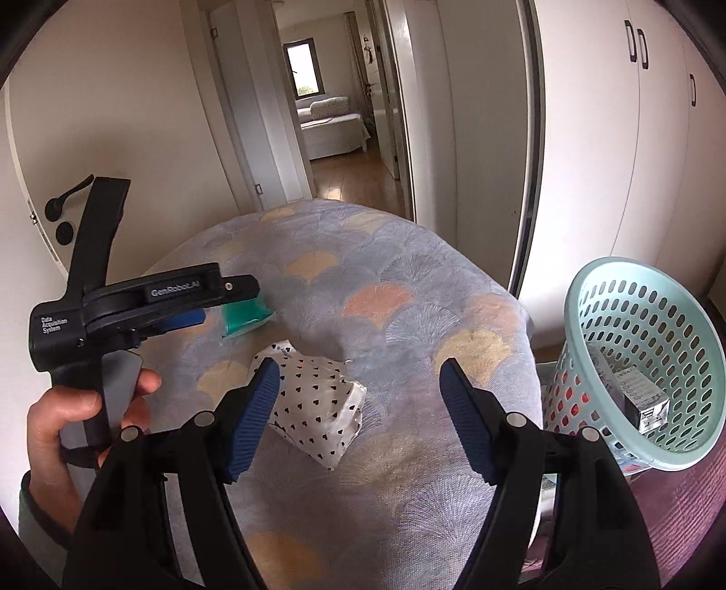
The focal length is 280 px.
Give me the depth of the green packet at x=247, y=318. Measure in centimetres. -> 22.3 cm
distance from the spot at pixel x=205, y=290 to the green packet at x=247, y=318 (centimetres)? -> 8.5 cm
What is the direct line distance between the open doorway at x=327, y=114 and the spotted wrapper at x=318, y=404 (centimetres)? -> 474.8 cm
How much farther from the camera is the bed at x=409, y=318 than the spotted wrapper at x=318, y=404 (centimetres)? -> 6.8 cm
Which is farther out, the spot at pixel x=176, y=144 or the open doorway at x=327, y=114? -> the open doorway at x=327, y=114
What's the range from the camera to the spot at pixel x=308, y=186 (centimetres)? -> 232.4 cm
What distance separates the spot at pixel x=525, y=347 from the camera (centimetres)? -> 17.6 cm
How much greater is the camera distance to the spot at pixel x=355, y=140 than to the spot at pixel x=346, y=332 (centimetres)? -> 312.3 cm
